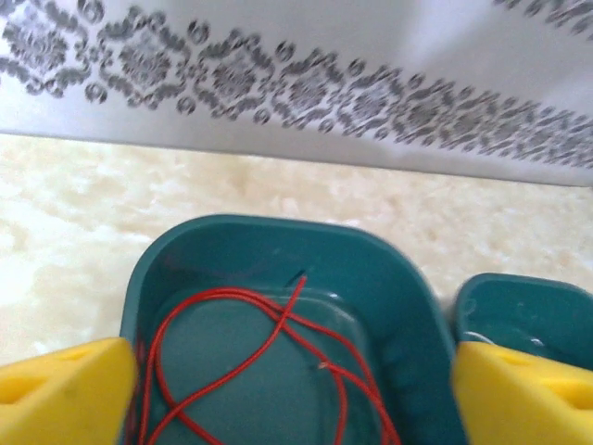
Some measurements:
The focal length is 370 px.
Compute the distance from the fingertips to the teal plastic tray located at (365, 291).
0.155 metres
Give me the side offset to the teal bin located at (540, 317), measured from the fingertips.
0.194 metres to the right
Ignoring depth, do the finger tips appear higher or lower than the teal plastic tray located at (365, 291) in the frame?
lower
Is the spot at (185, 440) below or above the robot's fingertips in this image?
below
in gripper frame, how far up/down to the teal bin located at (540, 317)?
0.117 metres down
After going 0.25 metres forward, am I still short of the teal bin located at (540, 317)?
nope
